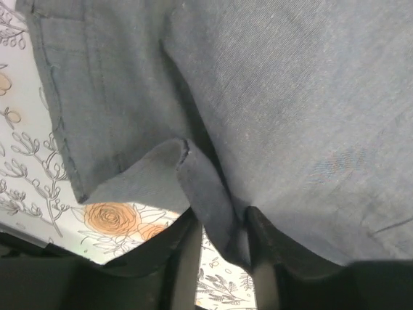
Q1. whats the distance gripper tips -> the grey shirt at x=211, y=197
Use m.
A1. 0.017 meters

